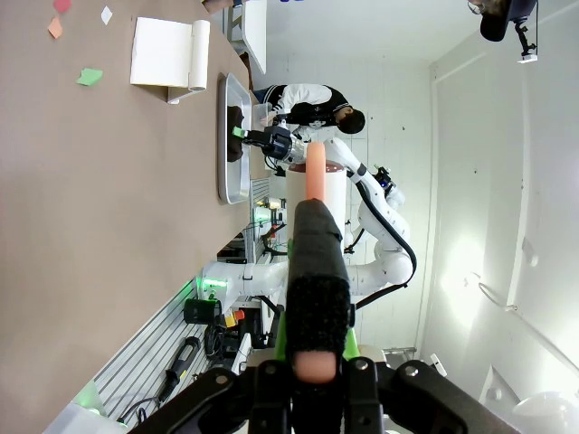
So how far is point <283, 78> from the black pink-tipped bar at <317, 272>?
4.66m
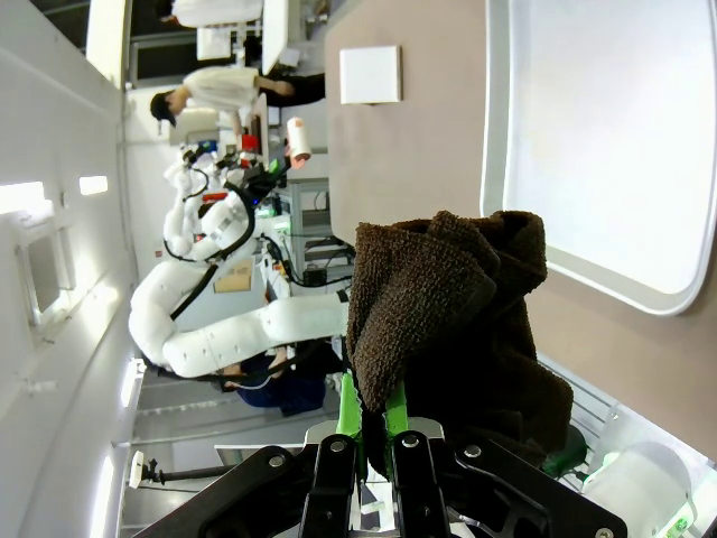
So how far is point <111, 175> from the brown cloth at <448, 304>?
5.78m
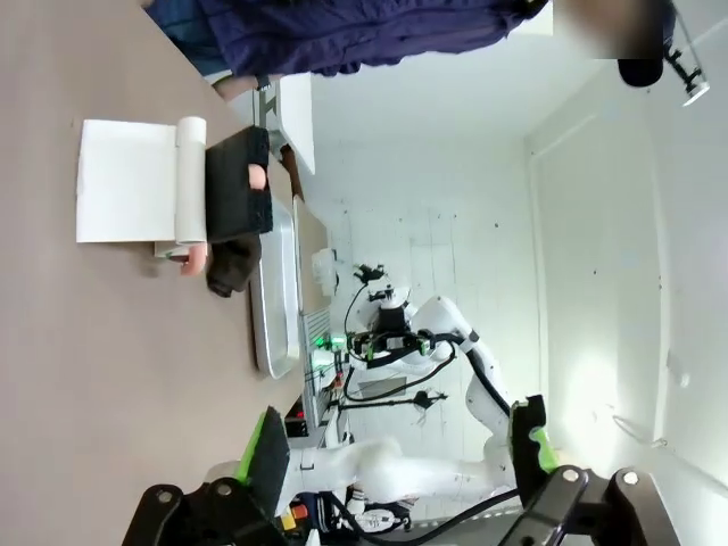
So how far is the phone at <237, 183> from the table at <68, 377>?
0.20m
